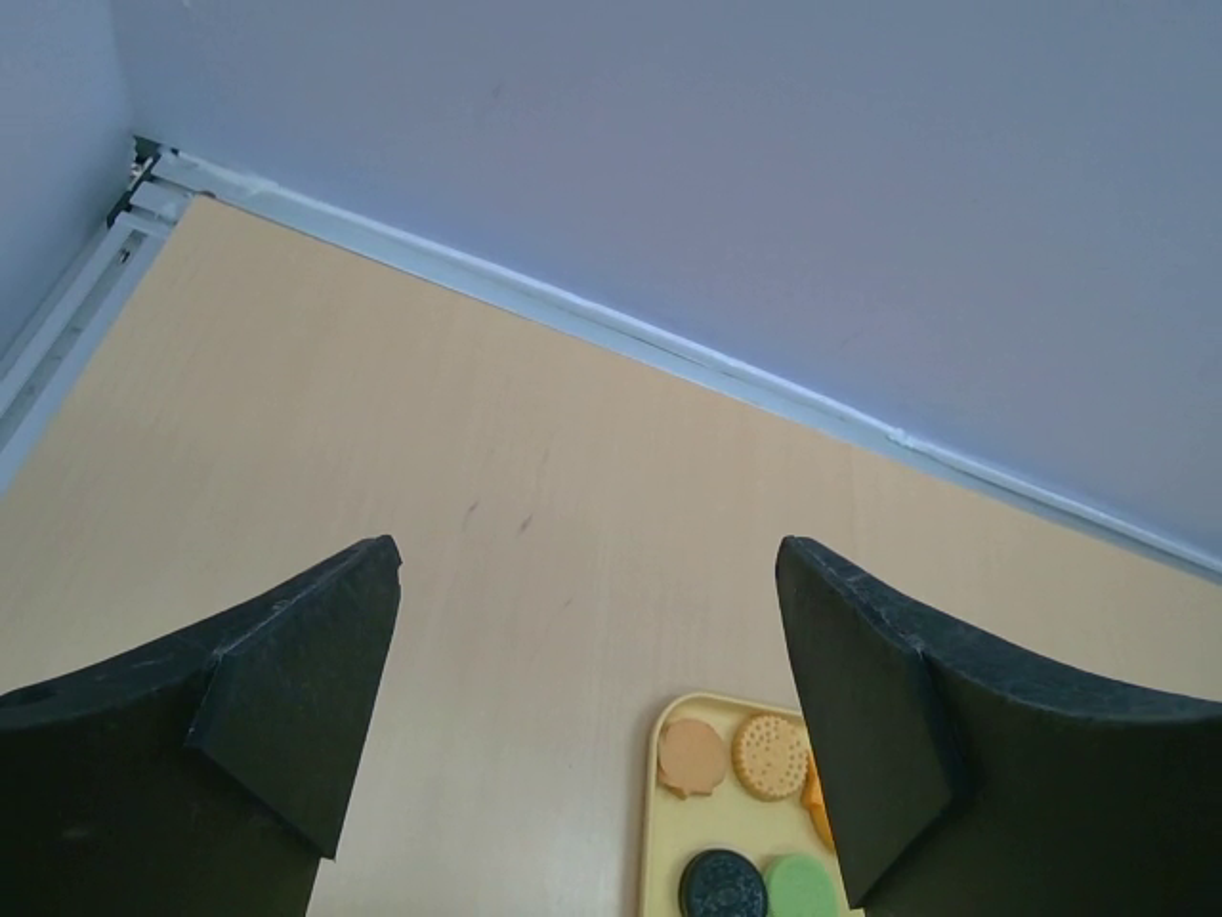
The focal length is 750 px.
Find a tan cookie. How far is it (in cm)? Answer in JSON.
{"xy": [770, 749], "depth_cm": 43.9}
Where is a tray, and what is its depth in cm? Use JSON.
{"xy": [732, 820], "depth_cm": 41.9}
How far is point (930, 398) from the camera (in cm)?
61.4
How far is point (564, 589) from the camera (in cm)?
44.5
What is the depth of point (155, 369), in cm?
40.7
